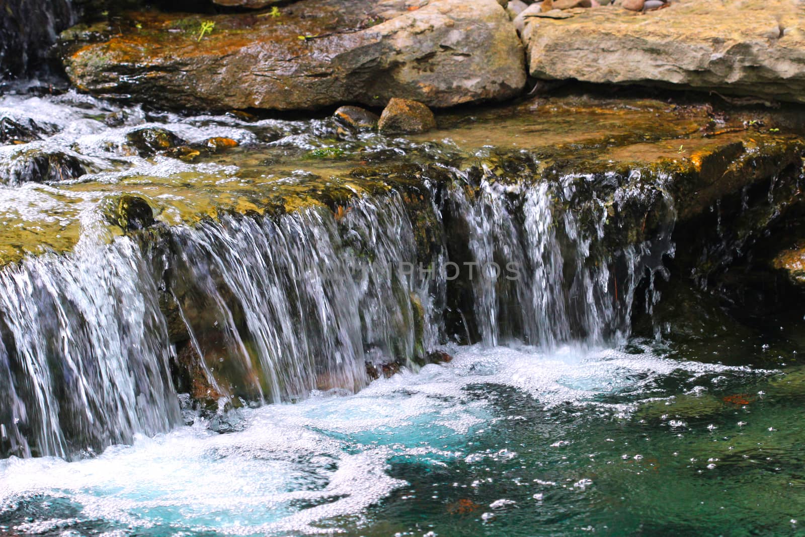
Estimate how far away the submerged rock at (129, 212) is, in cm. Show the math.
Opposite edges: (104, 212), (153, 212)
Physical span ≈ 28.6 cm
Span in the image = 153 − 104 = 49 px
Focal length ≈ 720 px
Depth = focal length × physical span / span in the image = 720 × 28.6 / 49 = 420.2 cm
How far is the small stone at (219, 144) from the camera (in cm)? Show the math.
Opposite edges: (205, 144), (238, 142)
Physical span ≈ 28.0 cm
Span in the image = √((238 − 205)² + (144 − 142)²) = 33 px
Depth = focal length × physical span / span in the image = 720 × 28.0 / 33 = 610.9 cm
